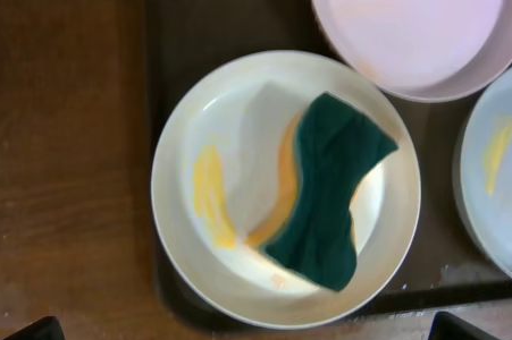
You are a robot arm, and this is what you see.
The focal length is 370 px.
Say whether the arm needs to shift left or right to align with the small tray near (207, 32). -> Left
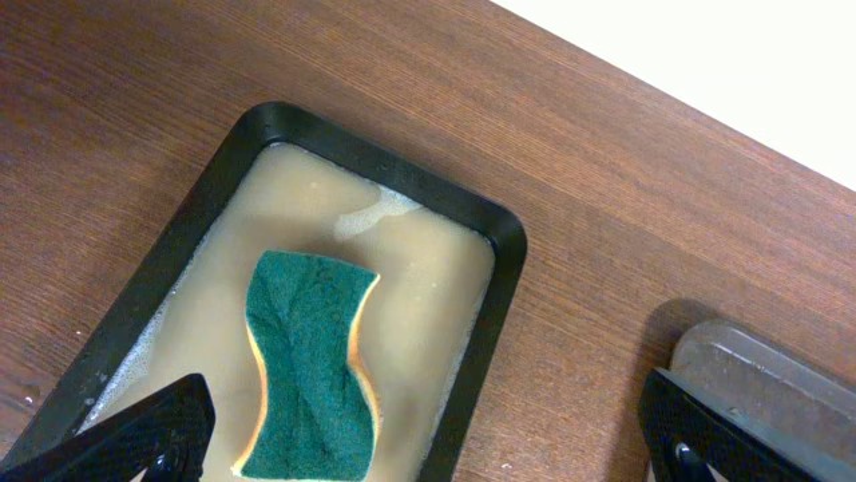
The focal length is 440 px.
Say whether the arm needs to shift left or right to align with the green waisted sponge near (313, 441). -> Left
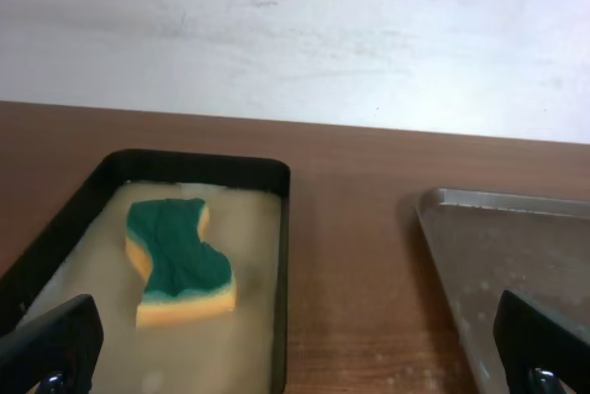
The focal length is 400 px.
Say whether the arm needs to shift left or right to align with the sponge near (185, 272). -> Left
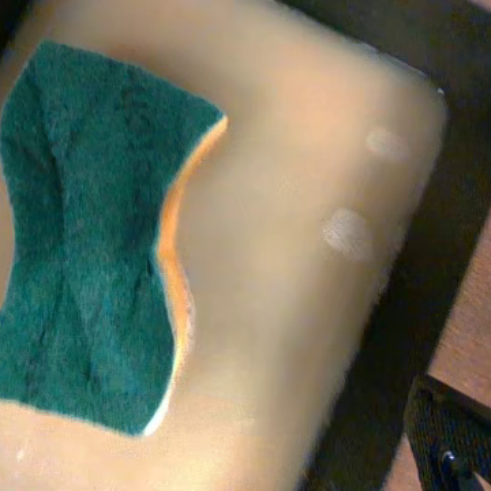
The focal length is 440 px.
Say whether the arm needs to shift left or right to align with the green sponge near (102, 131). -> Left
